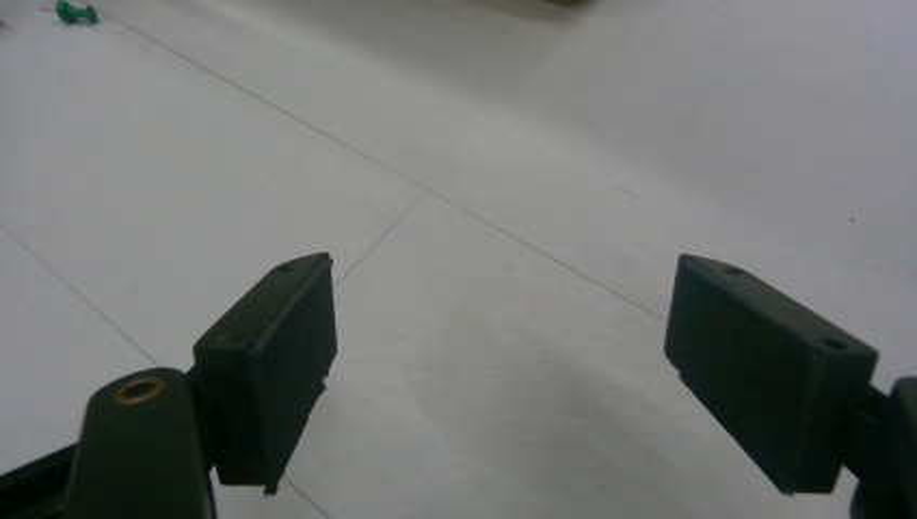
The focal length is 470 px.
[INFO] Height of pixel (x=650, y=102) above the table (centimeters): 0.0
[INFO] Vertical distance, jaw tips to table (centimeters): 2.8
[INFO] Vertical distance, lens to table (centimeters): 12.6
